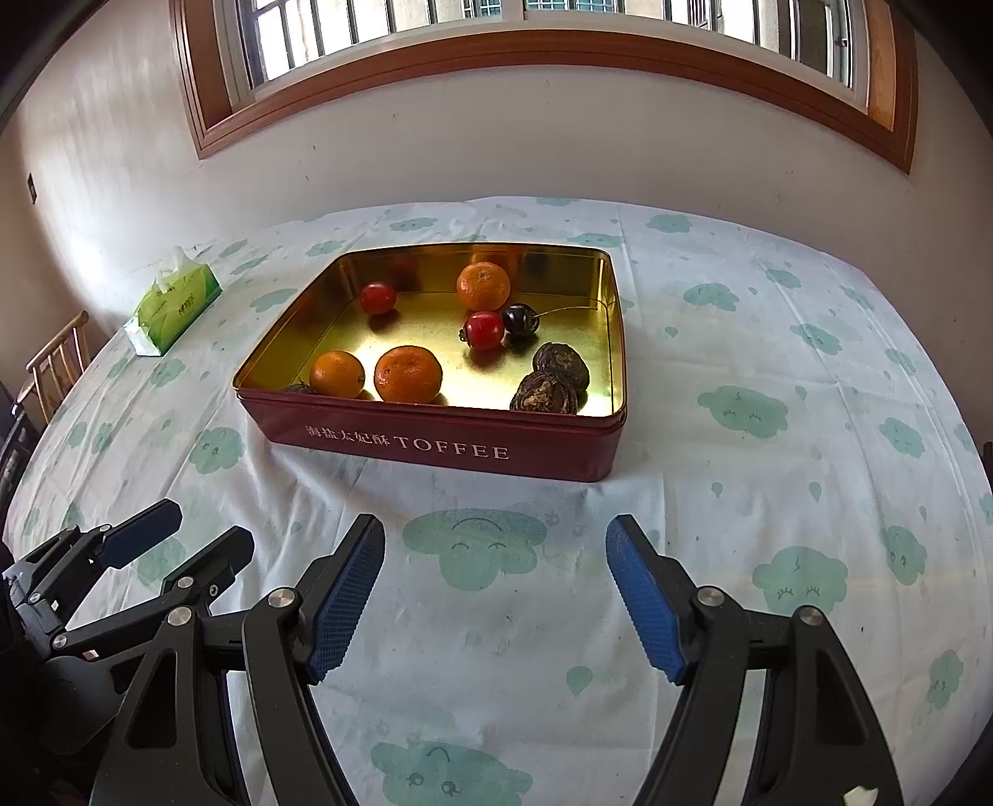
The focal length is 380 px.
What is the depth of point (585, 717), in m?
0.123
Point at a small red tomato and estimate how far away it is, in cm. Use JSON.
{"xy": [484, 325], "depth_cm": 25.9}
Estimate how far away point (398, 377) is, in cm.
21.7
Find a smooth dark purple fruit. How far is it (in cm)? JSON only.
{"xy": [519, 317], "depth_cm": 26.5}
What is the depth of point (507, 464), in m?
0.200
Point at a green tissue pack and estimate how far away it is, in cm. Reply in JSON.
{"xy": [184, 289], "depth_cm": 35.3}
